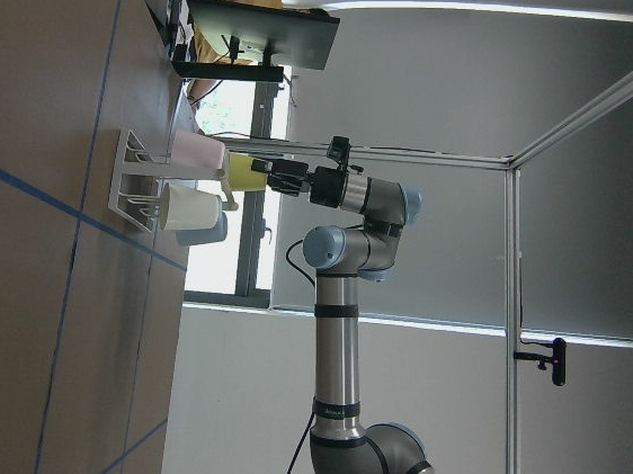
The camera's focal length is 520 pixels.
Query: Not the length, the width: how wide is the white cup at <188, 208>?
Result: 6.4 centimeters
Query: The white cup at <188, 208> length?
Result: 9.3 centimeters
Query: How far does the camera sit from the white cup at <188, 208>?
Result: 81.2 centimeters
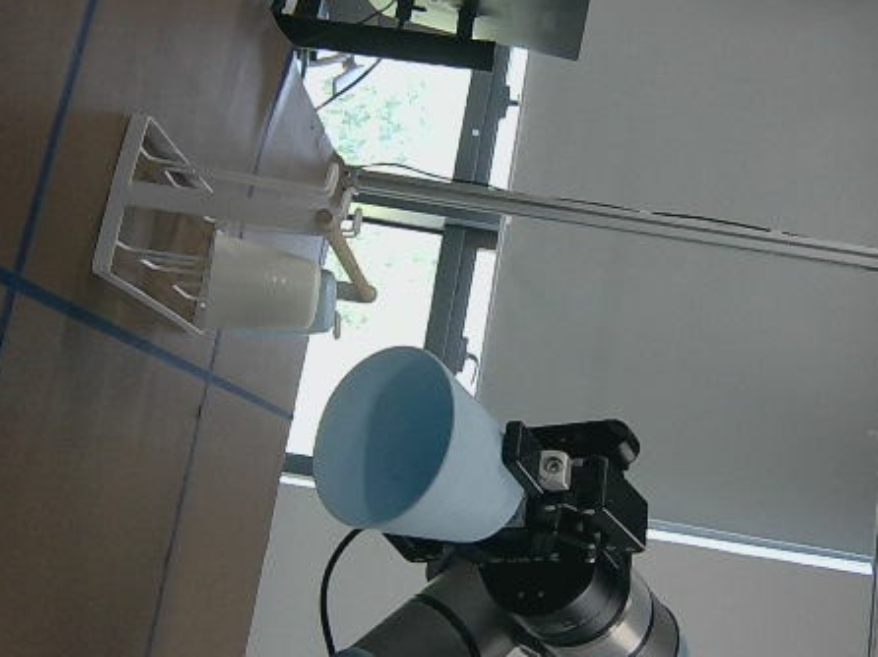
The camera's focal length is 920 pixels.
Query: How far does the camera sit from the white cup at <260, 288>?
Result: 71.0 centimeters
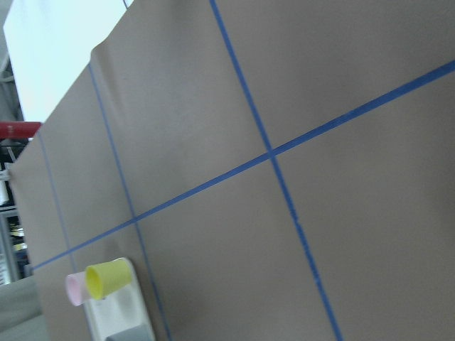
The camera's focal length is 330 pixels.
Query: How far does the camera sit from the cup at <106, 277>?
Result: 69.9 centimeters
